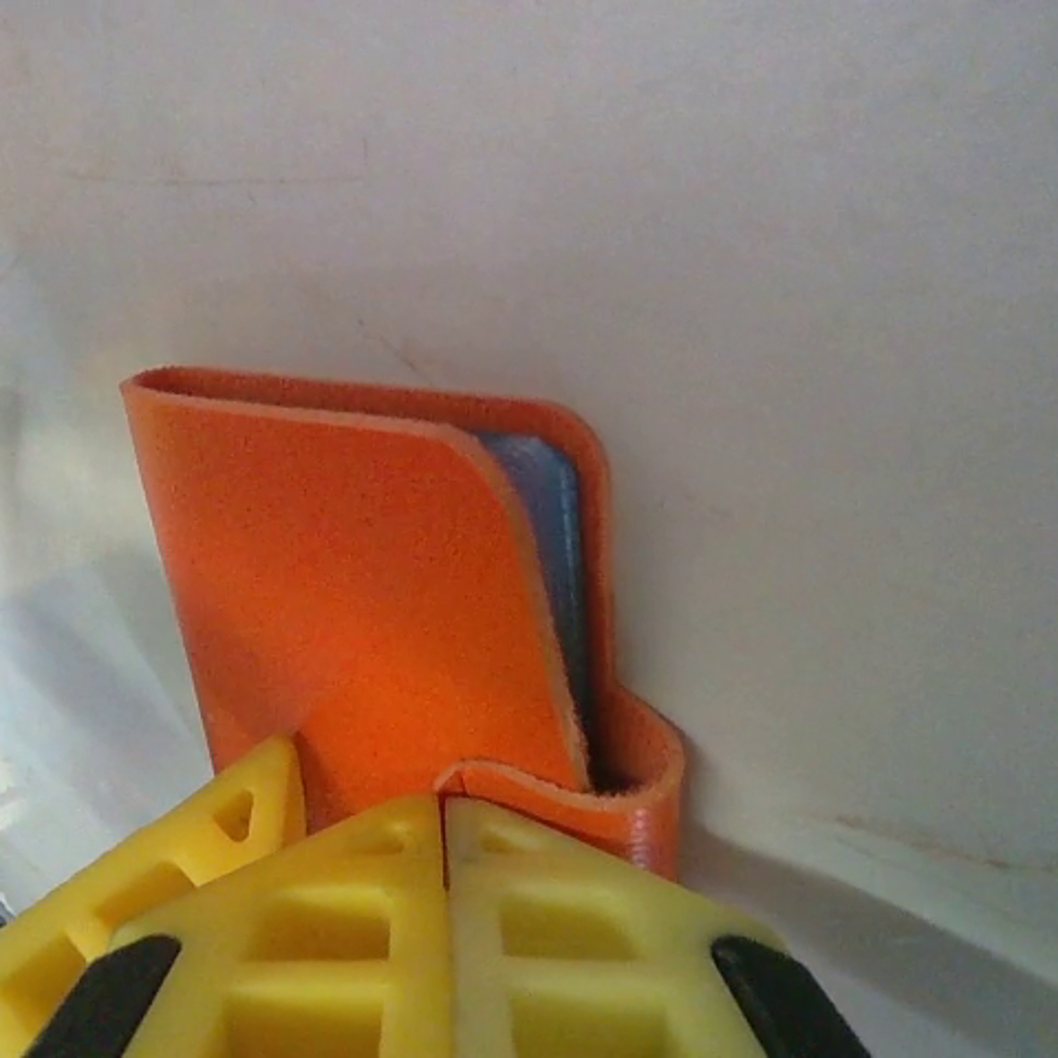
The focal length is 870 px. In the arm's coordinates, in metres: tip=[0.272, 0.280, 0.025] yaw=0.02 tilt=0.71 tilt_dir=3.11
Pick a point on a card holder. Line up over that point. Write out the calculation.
Card holder: at (351, 596)
Going straight down, the gripper lands at: (531, 766)
Offset right in the picture ≈ -0.018 m
Offset up in the picture ≈ 0.022 m
Picture right, in the arm's axes = (cos(yaw), sin(yaw)) = (cos(0.02), sin(0.02)) = (1.000, 0.020)
Picture up, in the arm's axes = (-sin(yaw), cos(yaw)) = (-0.020, 1.000)
Move = offset right * picture right + offset up * picture up = -0.018 * (1.000, 0.020) + 0.022 * (-0.020, 1.000) = (-0.018, 0.022) m
Target = tip + move = (0.272, 0.280) + (-0.018, 0.022) = (0.254, 0.302) m
Distance to move = sqrt((-0.018)^2 + 0.022^2) = 0.028 m
Lined up already (within 0.02 m)? 0.028 >= 0.02, so no
